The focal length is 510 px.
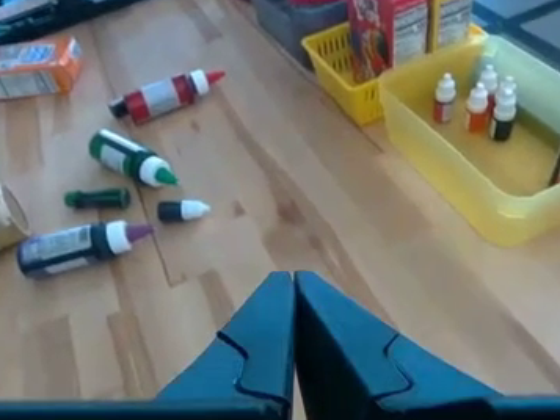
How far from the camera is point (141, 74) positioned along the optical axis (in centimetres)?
65.7

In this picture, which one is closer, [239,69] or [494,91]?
[494,91]

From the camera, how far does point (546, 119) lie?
456 millimetres

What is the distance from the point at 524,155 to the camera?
1.502 ft

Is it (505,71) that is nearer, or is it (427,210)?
(427,210)

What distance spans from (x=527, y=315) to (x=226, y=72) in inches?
17.05

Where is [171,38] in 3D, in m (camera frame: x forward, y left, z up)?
(0.710, 0.153, 0.242)

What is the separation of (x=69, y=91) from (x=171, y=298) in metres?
0.39

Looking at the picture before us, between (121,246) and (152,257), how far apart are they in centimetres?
2.9

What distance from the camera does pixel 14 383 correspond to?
0.38 m

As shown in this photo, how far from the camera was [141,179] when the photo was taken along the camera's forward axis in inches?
19.41

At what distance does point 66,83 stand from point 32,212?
0.717ft

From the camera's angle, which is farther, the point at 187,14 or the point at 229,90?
the point at 187,14

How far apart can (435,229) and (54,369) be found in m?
0.32

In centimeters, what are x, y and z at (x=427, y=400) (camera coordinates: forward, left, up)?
(5.9, -1.7, -2.2)

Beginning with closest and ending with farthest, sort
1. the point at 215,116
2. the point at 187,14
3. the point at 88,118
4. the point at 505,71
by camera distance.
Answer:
the point at 505,71
the point at 215,116
the point at 88,118
the point at 187,14

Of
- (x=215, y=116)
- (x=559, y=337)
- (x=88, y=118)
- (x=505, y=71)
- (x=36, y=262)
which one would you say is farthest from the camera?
(x=88, y=118)

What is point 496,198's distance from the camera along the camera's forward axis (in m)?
0.36

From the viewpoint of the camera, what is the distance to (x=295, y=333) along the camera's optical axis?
81 millimetres

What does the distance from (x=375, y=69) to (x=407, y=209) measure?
155mm

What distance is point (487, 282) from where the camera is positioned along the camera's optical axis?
1.254 feet

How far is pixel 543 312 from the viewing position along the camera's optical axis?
360mm

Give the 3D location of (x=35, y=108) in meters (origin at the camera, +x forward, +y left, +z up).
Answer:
(0.643, 0.318, 0.132)
